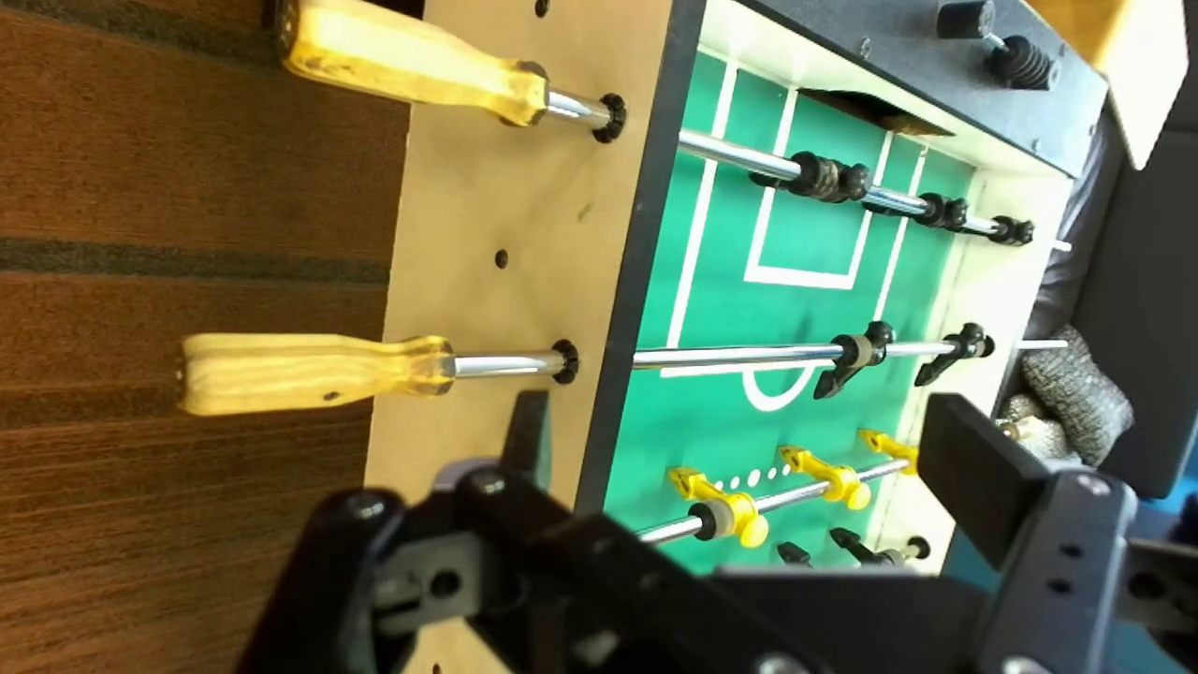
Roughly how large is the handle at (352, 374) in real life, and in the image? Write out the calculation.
Real span ≈ 12.3 cm
Endpoints: (180, 374), (454, 374)
Span in pixels = 454 - 180 = 274 px
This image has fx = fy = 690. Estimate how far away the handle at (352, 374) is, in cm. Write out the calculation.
Distance = focal length × real span / span in pixels = 690 × 12.3 / 274 = 31.0 cm
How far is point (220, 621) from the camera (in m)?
1.273
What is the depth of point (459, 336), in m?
0.530
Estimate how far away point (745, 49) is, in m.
0.504
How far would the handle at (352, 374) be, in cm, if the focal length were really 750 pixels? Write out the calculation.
Distance = focal length × real span / span in pixels = 750 × 12.3 / 274 = 33.7 cm
